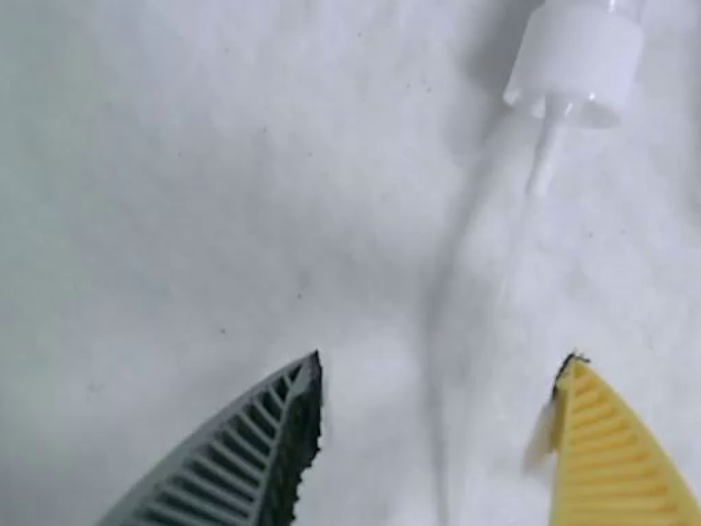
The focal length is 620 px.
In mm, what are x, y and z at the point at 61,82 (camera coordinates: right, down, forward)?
(-64, -40, 141)

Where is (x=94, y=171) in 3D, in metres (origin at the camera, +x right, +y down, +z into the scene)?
(-0.057, -0.020, 0.143)

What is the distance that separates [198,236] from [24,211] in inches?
1.58

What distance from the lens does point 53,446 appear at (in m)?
0.15

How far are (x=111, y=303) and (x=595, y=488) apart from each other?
10.9cm

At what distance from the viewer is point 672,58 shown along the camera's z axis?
5.14 inches

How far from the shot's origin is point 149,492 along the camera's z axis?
8.8cm

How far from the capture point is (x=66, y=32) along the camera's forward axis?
0.14 metres

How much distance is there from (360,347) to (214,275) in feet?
0.12

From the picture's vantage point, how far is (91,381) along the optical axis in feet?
0.49

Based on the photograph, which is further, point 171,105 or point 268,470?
point 171,105

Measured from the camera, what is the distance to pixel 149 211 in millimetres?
143

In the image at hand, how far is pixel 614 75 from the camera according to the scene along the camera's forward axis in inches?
4.37

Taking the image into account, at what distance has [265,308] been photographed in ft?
0.47

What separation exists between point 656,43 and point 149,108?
10.9cm

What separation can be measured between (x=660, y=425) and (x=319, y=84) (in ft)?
0.35

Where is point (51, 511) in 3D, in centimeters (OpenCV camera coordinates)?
(-7.2, 6.0, 15.2)

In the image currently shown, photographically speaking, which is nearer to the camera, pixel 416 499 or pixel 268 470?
pixel 268 470

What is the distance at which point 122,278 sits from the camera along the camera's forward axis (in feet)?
0.47
